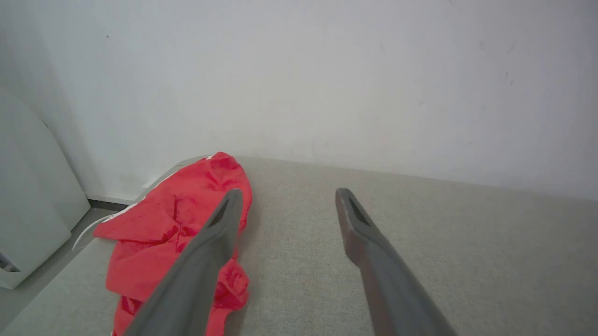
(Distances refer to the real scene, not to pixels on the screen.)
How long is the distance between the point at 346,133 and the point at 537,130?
454 millimetres

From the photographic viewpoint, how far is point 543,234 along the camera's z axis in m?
0.31

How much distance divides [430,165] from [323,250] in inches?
18.75

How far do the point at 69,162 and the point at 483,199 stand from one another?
3.842 ft

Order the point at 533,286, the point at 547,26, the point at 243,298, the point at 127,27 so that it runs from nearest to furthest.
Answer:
the point at 243,298
the point at 533,286
the point at 547,26
the point at 127,27

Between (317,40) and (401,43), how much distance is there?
17.5cm

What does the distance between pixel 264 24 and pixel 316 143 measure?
0.30 meters

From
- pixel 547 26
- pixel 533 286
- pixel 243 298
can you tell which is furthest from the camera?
pixel 547 26

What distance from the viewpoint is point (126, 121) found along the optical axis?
65.5 cm

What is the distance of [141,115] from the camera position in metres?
0.64

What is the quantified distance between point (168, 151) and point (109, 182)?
31.0 cm

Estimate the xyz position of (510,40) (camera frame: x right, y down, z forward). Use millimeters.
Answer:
(433, -247, 443)

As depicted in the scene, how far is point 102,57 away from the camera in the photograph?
1.851 ft

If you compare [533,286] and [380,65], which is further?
[380,65]

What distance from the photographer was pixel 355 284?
234mm

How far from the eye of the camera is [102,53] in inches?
22.01

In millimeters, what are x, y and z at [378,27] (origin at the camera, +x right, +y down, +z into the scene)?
(166, -274, 464)

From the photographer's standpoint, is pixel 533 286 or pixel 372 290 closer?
pixel 372 290

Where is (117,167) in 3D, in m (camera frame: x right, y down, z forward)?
(-0.594, 0.021, 0.752)

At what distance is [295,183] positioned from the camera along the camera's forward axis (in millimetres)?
399

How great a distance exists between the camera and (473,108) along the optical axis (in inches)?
20.48

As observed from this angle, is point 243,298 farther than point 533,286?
No

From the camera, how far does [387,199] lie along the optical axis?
1.199 ft
